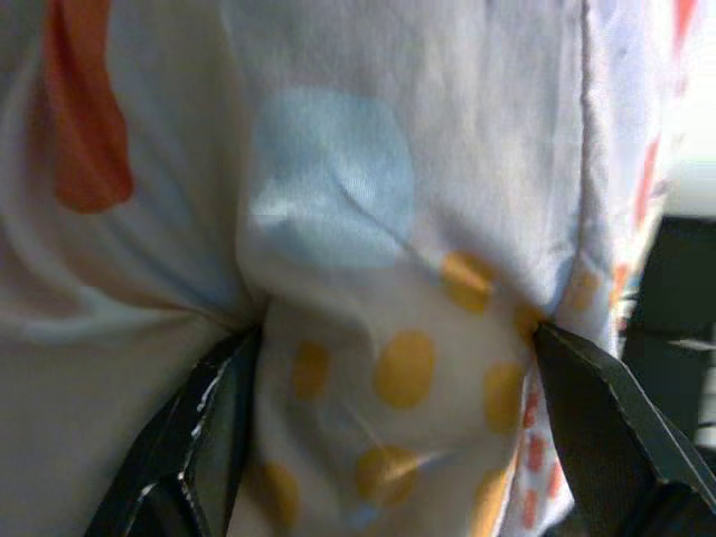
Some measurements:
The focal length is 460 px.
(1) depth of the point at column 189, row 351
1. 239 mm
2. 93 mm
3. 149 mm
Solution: 2
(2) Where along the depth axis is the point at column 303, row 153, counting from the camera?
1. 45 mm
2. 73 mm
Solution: 2
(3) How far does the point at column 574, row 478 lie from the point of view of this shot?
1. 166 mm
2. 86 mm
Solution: 2
